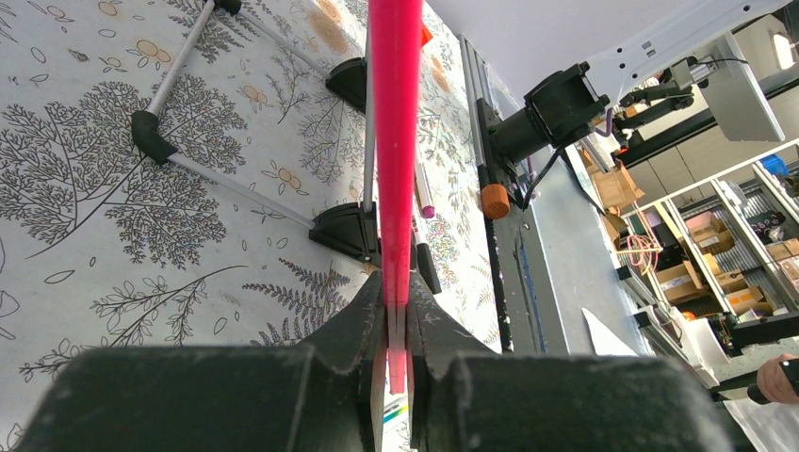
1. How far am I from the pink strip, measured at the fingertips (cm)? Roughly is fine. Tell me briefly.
11 centimeters.
